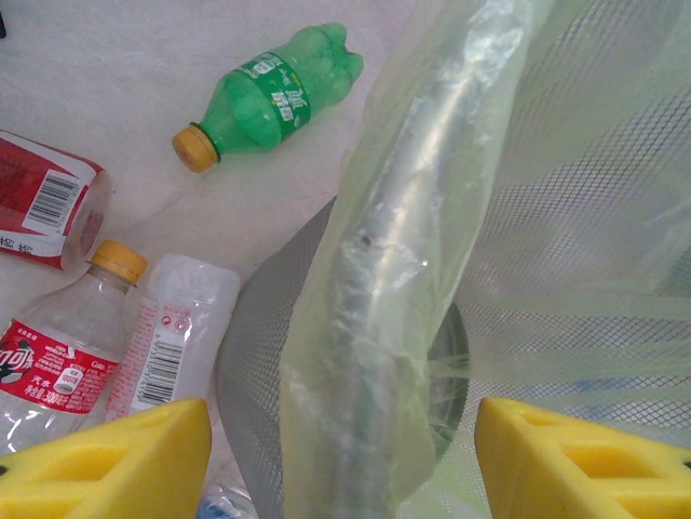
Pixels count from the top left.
Q: Determine the additional camera distance of the surface at (96, 413) over the surface at (419, 277). [cm]
A: Roughly 19.7 centimeters
Q: Which is closer: the surface at (417, 247), the surface at (103, 142)?
A: The surface at (417, 247)
Q: How far into the scene is the surface at (64, 314), counting from the camera, in cm?
A: Roughly 23.5 centimeters
